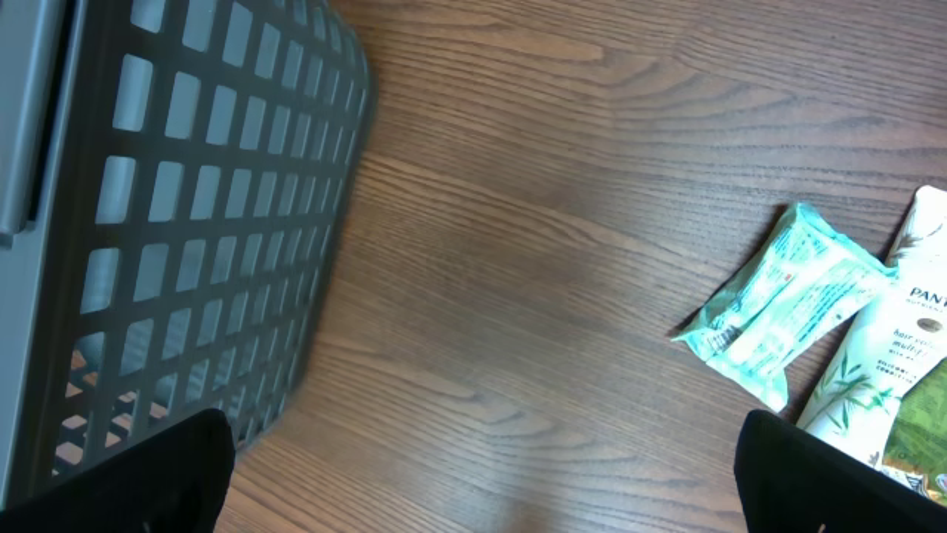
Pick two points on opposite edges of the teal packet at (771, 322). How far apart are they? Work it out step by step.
Actual size ≈ 11.5 cm
Opposite edges: (726, 375), (847, 237)
Size in pixels = √((847 − 726)² + (375 − 237)²) = 184 px
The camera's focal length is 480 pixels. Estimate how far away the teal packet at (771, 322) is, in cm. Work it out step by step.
Depth = focal length × actual size / size in pixels = 480 × 11.5 / 184 = 30.0 cm
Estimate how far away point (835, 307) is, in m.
0.303
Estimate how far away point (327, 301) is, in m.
0.426
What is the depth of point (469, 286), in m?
0.392
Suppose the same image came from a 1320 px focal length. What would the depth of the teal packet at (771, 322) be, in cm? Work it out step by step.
Depth = focal length × actual size / size in pixels = 1320 × 11.5 / 184 = 82.5 cm
